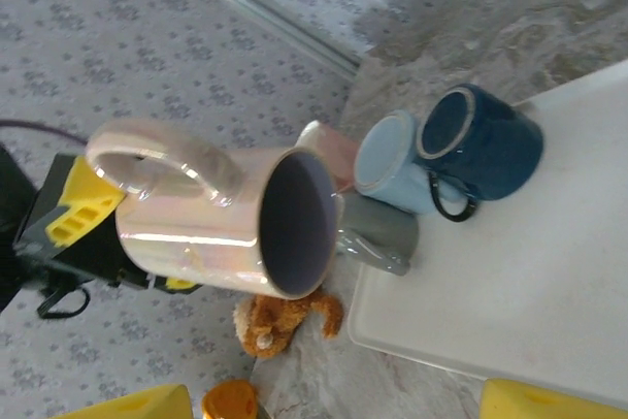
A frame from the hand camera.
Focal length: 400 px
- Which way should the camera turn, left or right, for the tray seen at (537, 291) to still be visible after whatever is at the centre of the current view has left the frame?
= right
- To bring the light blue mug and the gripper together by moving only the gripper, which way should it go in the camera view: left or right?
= right
